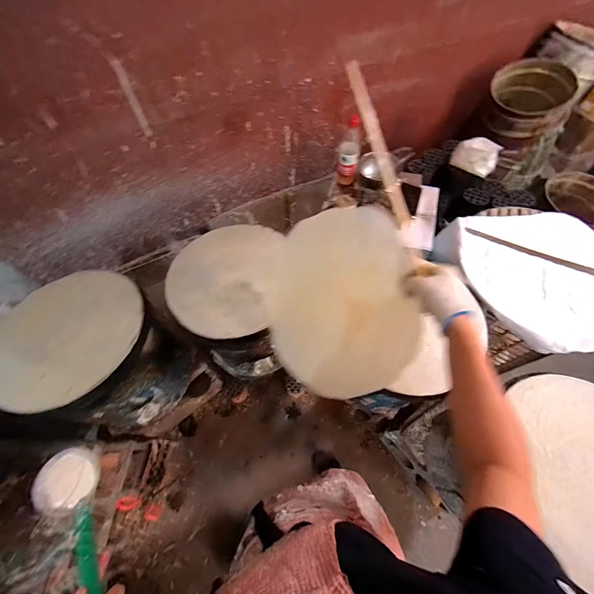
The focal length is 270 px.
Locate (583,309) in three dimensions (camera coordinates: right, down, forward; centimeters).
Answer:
(76.6, 3.3, 72.8)

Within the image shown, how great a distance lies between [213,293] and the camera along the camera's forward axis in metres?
0.727

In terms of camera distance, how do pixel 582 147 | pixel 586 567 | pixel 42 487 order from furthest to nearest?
pixel 582 147 > pixel 586 567 > pixel 42 487

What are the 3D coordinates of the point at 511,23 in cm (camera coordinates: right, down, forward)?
(81.4, -103.8, 103.1)

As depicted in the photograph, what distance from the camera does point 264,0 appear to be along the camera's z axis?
0.682m

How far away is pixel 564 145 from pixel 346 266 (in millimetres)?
2006

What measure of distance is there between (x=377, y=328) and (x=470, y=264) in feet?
1.657

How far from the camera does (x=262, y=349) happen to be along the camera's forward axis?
0.803 meters

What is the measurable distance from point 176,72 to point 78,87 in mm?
231

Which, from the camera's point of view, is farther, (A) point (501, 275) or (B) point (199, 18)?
(A) point (501, 275)

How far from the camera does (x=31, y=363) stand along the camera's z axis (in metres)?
0.728

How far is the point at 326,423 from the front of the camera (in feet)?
4.262

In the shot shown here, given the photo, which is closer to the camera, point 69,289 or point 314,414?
point 69,289

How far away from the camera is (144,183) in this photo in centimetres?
90.6

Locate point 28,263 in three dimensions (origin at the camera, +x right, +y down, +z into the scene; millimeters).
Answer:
(-941, -118, 955)

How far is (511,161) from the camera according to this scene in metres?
1.222

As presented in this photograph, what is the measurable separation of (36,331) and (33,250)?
0.347m

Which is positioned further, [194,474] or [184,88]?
[194,474]

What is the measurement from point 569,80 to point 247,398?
1.812 m

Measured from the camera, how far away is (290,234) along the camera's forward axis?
63.9cm

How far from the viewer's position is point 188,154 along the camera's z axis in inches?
35.16

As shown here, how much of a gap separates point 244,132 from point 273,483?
4.694 ft

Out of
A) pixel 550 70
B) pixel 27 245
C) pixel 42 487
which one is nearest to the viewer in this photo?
pixel 42 487
